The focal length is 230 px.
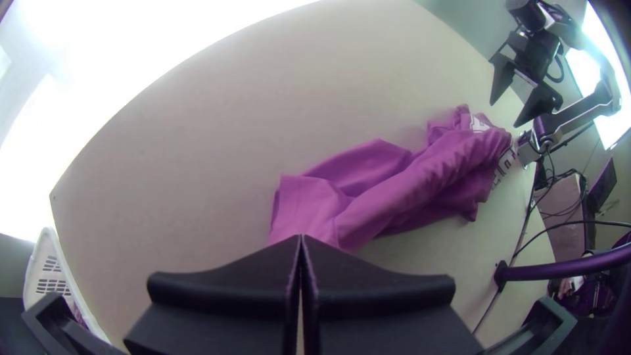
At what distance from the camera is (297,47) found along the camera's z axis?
1.291ft

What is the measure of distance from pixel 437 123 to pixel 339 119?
18.7 cm

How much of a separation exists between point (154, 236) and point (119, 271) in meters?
0.095

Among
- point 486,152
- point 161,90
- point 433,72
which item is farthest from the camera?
point 433,72

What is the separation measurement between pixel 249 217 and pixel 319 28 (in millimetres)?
424

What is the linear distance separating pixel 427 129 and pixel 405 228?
0.617ft

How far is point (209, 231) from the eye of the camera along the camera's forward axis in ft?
0.917

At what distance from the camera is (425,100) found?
0.379 m

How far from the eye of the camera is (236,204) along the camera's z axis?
0.964 ft

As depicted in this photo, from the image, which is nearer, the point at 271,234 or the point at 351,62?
the point at 271,234

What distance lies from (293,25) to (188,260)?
497 millimetres

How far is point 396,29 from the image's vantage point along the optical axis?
452 mm

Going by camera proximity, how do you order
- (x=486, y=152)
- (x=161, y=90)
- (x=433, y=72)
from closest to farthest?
(x=486, y=152)
(x=161, y=90)
(x=433, y=72)

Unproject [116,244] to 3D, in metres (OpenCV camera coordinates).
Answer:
(-0.286, 0.098, 0.257)

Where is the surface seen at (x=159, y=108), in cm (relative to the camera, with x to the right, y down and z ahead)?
(-24.9, -13.0, 33.2)

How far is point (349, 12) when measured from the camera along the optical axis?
1.503 ft

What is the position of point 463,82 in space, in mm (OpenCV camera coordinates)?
(408, -249, 418)

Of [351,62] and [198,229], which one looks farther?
[351,62]

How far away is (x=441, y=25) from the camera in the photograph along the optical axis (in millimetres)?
507

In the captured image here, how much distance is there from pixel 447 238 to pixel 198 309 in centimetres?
37.0

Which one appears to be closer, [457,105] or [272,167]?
[272,167]

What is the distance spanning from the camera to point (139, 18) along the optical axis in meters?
0.317

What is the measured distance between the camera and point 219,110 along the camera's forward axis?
336 millimetres
